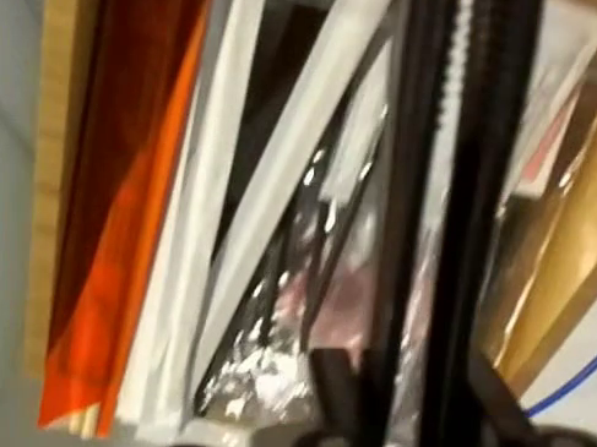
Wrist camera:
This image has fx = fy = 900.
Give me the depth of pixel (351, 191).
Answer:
297 millimetres
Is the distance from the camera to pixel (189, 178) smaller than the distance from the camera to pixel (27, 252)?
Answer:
Yes
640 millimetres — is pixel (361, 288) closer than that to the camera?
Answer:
Yes
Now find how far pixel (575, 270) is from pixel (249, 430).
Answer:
136 millimetres
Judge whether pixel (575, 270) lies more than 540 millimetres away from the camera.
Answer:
No
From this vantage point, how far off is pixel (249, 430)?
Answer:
339 millimetres
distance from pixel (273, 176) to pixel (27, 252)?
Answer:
810 millimetres
